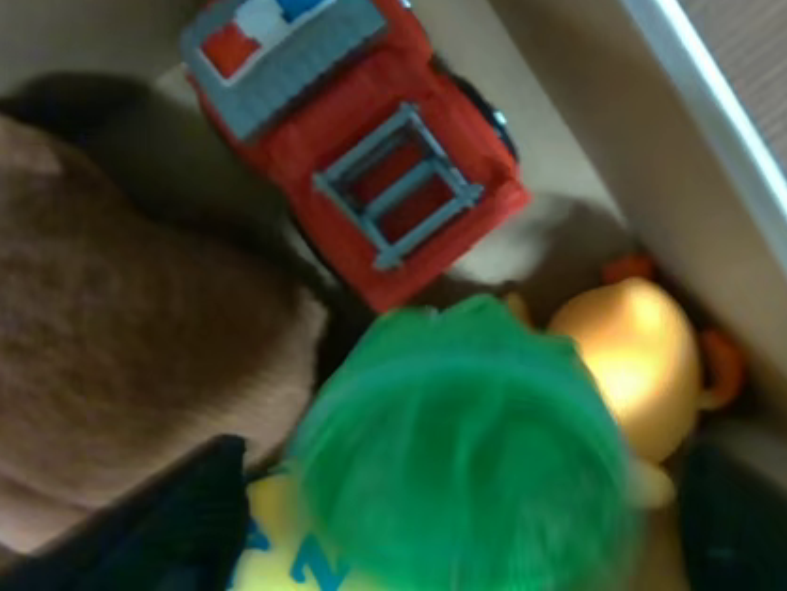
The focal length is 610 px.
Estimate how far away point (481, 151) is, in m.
0.139
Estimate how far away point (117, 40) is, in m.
0.168
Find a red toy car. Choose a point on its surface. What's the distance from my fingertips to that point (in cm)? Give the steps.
Where the fingertips would meet: pixel (446, 469), depth ~ 9.5 cm
Red toy car: pixel (337, 104), depth ~ 13.1 cm
Forward = object depth - fingertip depth = 13.1 - 9.5 = 3.6 cm
Right of the fingertips ~ -2.4 cm
Down from the fingertips ~ -6.6 cm
Total distance = sqrt(forward**2 + right**2 + down**2) = sqrt(3.6**2 + (-2.4)**2 + (-6.6)**2) = 7.9 cm
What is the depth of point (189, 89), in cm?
19.8
